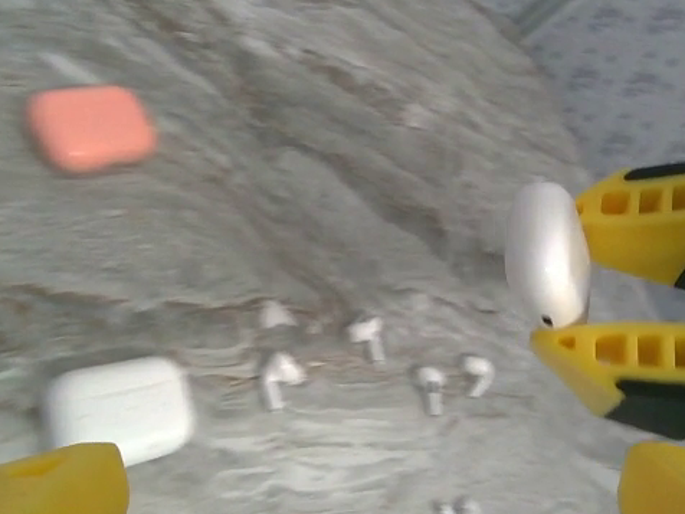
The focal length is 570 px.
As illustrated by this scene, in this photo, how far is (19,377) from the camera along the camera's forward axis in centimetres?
23.9

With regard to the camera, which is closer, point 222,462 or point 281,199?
point 222,462

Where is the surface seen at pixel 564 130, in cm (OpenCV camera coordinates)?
(31.3, -17.8, 78.2)

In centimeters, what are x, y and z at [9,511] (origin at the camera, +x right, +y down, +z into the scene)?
(-3.9, 3.0, 6.7)

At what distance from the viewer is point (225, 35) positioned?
1.364 feet

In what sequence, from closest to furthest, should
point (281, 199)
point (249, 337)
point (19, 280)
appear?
point (19, 280)
point (249, 337)
point (281, 199)

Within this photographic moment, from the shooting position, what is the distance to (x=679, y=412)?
0.177 meters

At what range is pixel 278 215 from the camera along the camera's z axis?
0.372 m

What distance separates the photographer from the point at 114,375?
0.801 feet

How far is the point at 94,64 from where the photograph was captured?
1.088ft

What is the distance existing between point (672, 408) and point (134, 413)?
0.675 ft

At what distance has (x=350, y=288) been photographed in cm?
38.4

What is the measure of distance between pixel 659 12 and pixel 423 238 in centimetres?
57.6

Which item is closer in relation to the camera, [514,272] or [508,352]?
[514,272]

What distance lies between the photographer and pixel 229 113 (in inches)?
15.11

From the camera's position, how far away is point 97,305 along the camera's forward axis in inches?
10.73

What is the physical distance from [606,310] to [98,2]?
56.4 centimetres

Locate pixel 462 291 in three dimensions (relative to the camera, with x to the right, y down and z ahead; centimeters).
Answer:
(10.0, 2.9, 46.4)

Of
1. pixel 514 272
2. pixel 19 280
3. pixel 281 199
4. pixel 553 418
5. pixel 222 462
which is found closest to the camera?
pixel 514 272

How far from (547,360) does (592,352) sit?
0.021 meters

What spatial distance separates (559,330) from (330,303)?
0.627 ft

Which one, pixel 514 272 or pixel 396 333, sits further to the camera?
pixel 396 333

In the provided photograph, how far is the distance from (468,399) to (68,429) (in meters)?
0.275
